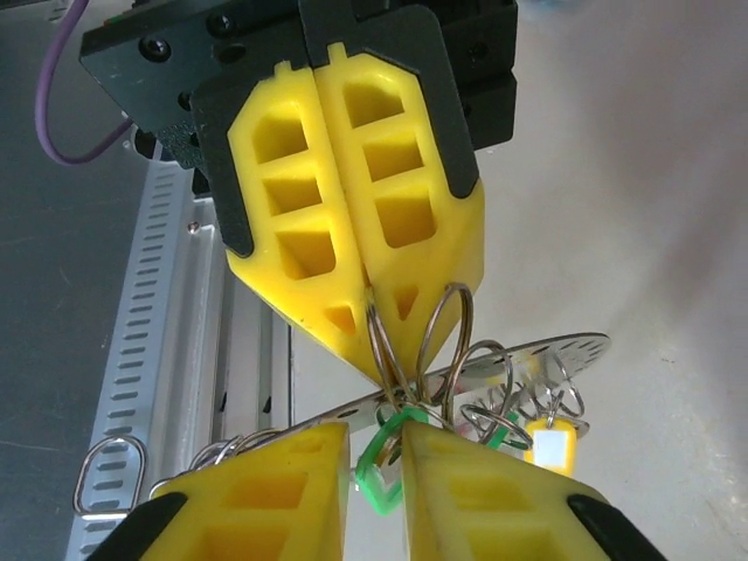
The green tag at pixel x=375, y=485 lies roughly 14 mm from the fingertips.
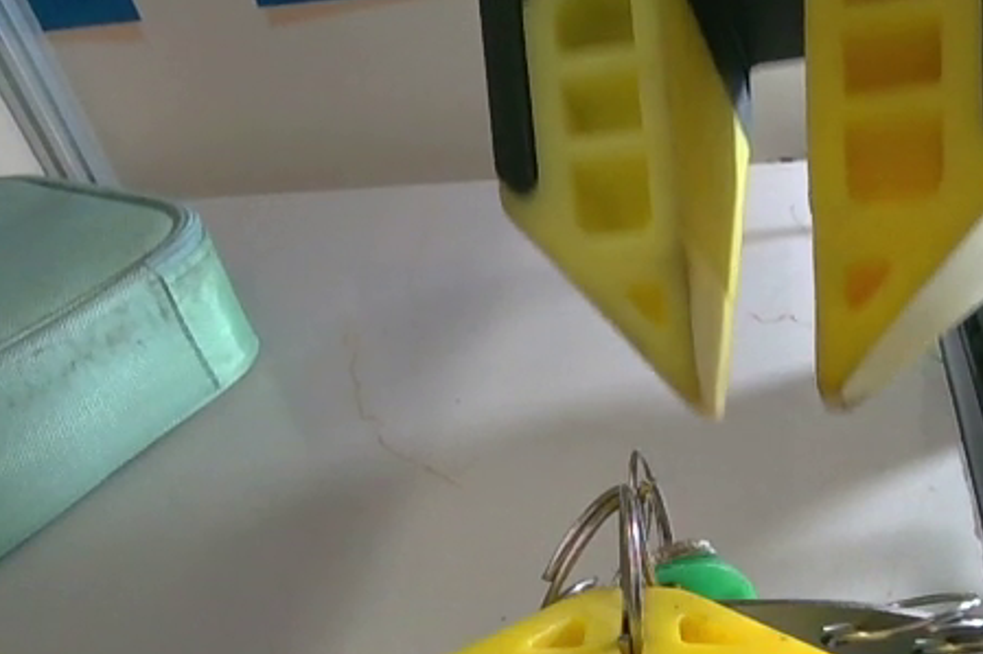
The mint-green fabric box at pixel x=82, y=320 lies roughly 393 mm from the fingertips.
